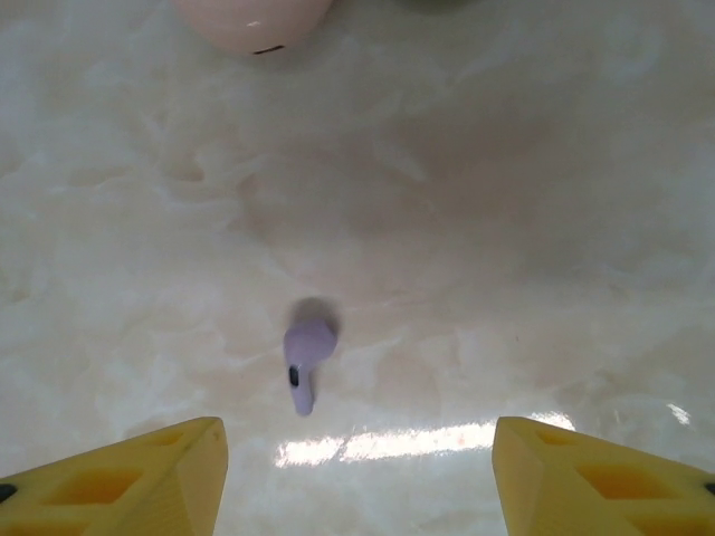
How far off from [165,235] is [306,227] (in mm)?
49

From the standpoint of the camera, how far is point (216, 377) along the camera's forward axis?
15.3 cm

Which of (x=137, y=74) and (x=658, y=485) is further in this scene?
(x=137, y=74)

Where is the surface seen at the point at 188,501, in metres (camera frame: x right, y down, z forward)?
(-0.029, 0.040, 0.076)

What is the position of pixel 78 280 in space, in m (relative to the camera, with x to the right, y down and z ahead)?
(-0.100, 0.003, 0.156)

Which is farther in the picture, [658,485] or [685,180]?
[685,180]

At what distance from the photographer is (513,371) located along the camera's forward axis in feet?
0.435

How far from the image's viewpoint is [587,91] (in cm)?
11.4

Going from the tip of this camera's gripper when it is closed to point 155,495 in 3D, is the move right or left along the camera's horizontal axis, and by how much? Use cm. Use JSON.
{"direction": "left", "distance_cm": 3.0}

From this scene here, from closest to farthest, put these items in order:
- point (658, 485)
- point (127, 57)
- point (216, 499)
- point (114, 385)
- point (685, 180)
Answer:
point (658, 485), point (216, 499), point (685, 180), point (127, 57), point (114, 385)

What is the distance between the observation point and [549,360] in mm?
130

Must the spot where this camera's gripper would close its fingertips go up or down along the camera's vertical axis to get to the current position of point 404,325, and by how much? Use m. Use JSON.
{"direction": "up", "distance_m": 0.019}

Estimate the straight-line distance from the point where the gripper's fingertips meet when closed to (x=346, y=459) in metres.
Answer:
0.064

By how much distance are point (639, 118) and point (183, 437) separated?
131 mm

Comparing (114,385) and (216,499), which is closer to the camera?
(216,499)

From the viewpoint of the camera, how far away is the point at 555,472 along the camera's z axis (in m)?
0.067

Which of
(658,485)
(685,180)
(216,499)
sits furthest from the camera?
(685,180)

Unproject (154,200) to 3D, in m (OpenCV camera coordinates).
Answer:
(-0.067, -0.024, 0.144)

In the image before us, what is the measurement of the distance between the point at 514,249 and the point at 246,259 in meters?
0.083

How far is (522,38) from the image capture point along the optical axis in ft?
0.375

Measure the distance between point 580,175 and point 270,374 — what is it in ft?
0.370

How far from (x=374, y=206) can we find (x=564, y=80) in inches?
2.38

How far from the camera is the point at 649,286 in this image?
121 millimetres

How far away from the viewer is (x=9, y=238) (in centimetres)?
15.9

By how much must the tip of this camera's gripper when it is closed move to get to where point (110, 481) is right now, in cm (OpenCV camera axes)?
(-4.1, -0.1, -2.2)

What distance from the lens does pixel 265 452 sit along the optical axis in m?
0.156

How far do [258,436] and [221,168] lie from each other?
9.3 centimetres
